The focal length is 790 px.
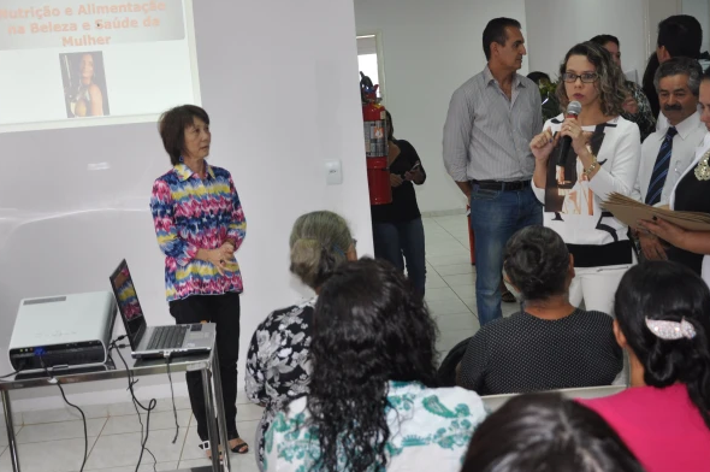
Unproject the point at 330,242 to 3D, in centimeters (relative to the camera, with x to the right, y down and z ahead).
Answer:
(-8, 2, 268)

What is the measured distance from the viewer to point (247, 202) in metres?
4.50

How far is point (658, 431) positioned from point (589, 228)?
1897 mm

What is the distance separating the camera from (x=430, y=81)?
1022 cm

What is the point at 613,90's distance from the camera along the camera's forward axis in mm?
3316

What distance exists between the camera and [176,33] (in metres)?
4.31

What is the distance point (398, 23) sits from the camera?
1009cm

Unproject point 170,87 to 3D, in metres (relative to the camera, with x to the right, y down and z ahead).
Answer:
(-1.02, -0.82, 4.35)

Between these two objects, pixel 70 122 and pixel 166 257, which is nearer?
pixel 166 257

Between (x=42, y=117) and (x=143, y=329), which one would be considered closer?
(x=143, y=329)

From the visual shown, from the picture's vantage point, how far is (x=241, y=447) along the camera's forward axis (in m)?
3.77

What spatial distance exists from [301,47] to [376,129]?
82cm

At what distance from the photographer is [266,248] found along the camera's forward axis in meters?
4.56

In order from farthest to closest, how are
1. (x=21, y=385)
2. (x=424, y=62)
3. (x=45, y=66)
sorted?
1. (x=424, y=62)
2. (x=45, y=66)
3. (x=21, y=385)

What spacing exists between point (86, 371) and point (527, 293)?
1.46 m

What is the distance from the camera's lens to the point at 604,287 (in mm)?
3256

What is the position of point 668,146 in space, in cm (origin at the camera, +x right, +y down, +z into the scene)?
(137, -39, 350)

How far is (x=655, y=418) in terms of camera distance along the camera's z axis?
4.88 ft

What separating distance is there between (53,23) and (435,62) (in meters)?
6.63

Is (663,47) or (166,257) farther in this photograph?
(663,47)

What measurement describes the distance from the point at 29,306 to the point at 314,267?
1.05 meters

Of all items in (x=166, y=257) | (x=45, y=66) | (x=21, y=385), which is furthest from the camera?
(x=45, y=66)

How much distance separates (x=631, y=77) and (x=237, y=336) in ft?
13.5
